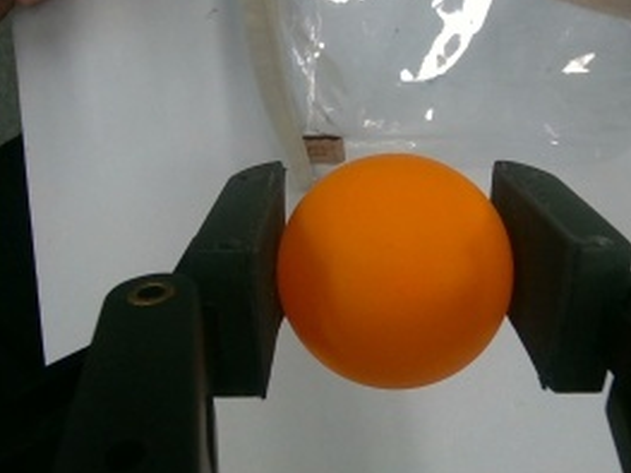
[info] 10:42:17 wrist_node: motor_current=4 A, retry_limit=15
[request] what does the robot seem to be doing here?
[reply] gripping an orange ball
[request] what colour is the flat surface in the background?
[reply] white
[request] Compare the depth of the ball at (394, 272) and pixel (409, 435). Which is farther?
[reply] Pixel (409, 435) sits farther back.
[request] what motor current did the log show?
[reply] 4 A
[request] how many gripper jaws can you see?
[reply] there are two gripper jaws.
